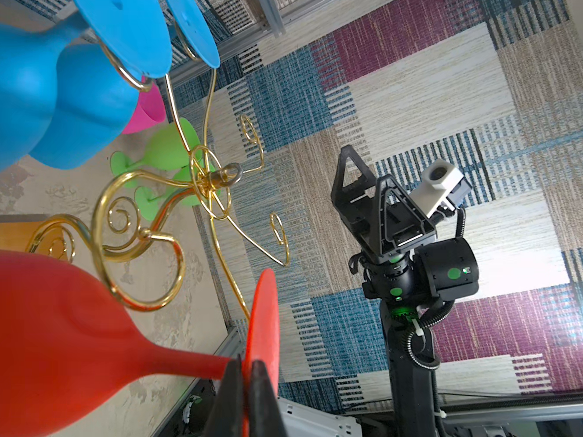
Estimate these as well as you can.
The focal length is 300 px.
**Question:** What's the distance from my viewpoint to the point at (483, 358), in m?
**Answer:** 0.790 meters, roughly.

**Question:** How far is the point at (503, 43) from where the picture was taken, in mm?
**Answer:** Estimated at 711 millimeters.

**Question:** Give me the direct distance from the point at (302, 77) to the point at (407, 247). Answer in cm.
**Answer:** They're about 60.2 centimeters apart.

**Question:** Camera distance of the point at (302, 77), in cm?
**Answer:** Maybe 79.6 centimeters.

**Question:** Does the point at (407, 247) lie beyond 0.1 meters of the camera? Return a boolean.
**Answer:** True

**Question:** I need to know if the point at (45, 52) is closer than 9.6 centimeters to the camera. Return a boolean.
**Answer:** False

